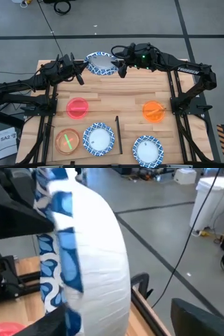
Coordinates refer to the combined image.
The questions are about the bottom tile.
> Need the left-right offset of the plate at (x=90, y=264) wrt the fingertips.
To line the gripper up with the plate at (x=90, y=264), it needs to move 1.7 centimeters left.
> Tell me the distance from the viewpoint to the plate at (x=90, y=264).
The plate at (x=90, y=264) has a depth from the camera of 7.4 centimeters.
